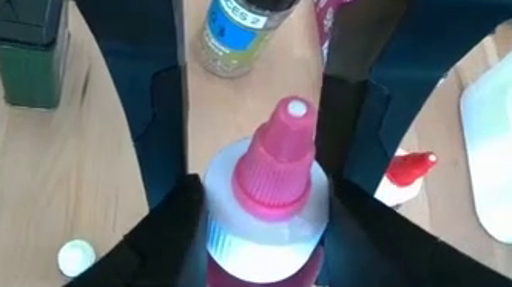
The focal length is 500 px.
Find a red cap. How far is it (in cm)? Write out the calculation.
Pixel: (276, 161)
Opposite edges: (246, 153), (311, 162)
Size in the image = √((311 - 246)² + (162 - 153)²) = 66 px
Actual size ≈ 1.2 cm
Distance = focal length × actual size / size in the image = 500 × 1.2 / 66 = 9.1 cm
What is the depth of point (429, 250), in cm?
7.2
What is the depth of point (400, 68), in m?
0.107
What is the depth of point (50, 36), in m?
0.236
